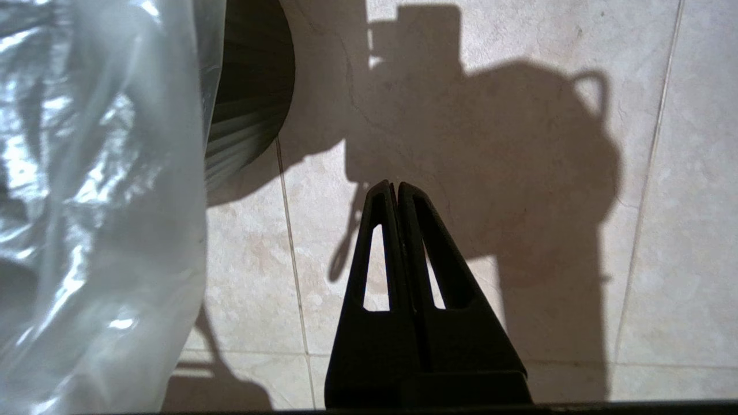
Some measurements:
between the spot at (698, 136) and the spot at (533, 340) which is further from camera
1) the spot at (698, 136)
2) the spot at (533, 340)
2
Can you tell how far the spot at (640, 286) is from the camera?
1) 12.8 inches
2) 25.2 inches
1
Find out if the spot at (479, 108) is farther than 20 inches from the camera
1) No
2) Yes
1
